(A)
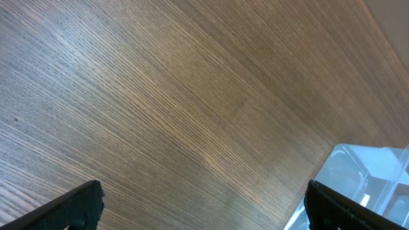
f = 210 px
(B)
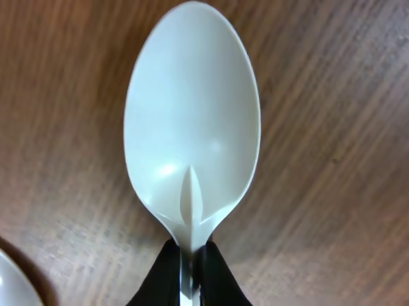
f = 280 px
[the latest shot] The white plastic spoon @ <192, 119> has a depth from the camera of 7.9 centimetres.
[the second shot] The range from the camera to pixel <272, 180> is 9.2 centimetres.
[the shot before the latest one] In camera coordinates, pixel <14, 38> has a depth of 18.6 centimetres.
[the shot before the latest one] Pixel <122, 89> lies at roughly 22.0 centimetres from the camera.
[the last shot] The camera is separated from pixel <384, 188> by 9.5 centimetres.
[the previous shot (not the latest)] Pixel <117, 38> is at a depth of 21.7 centimetres.
